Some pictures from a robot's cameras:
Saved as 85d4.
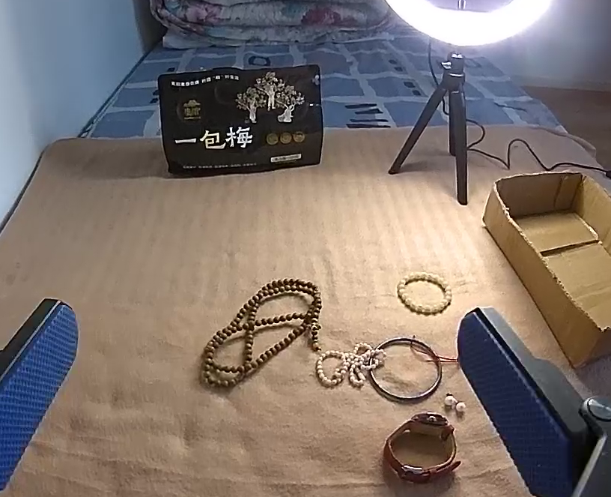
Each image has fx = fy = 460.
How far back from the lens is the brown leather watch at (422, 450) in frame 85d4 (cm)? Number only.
35.4
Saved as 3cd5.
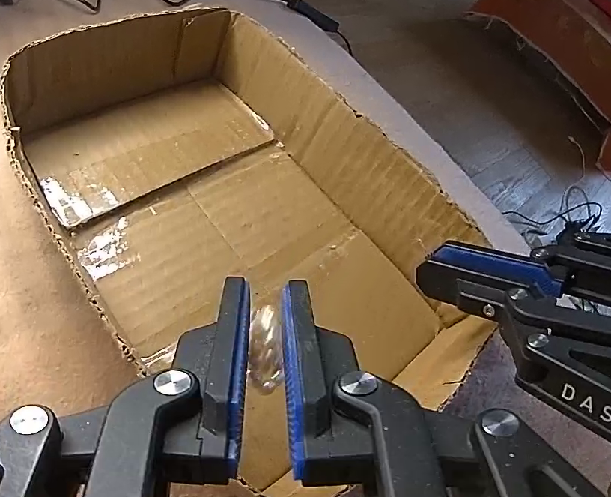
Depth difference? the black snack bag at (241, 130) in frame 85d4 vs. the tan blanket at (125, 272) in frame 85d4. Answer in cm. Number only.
13.5
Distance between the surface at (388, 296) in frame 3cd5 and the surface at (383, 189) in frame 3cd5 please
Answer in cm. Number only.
6.2
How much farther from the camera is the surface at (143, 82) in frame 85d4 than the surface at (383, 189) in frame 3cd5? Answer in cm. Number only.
75.7
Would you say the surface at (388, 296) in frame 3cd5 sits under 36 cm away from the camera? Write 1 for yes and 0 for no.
1
